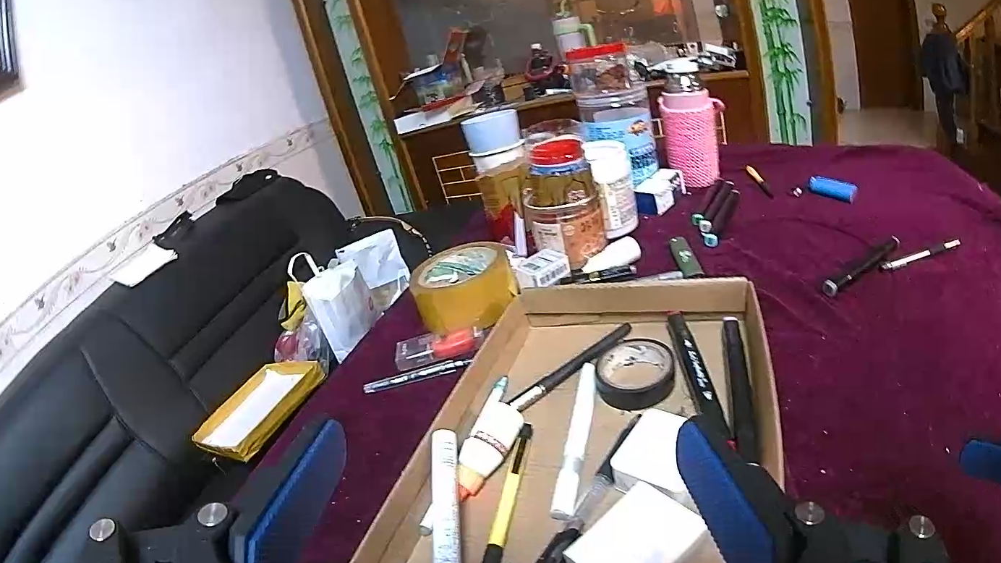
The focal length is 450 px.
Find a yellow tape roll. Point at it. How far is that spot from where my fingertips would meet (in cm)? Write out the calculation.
Where the fingertips would meet: pixel (510, 410), depth ≈ 13.1 cm
Yellow tape roll: pixel (463, 284), depth ≈ 42.2 cm
Forward = object depth - fingertip depth = 42.2 - 13.1 = 29.1 cm
Right of the fingertips ≈ -4.5 cm
Down from the fingertips ≈ -4.4 cm
Distance = sqrt(forward^2 + right^2 + down^2) = sqrt(29.1^2 + (-4.5)^2 + (-4.4)^2) = 29.8 cm
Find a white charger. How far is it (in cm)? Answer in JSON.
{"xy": [633, 552], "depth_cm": 17.8}
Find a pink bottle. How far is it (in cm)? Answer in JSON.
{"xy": [689, 140], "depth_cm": 56.6}
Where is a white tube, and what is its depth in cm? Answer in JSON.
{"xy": [447, 538], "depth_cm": 21.7}
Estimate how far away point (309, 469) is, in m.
0.087
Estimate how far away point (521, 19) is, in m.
1.332
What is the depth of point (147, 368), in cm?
78.8
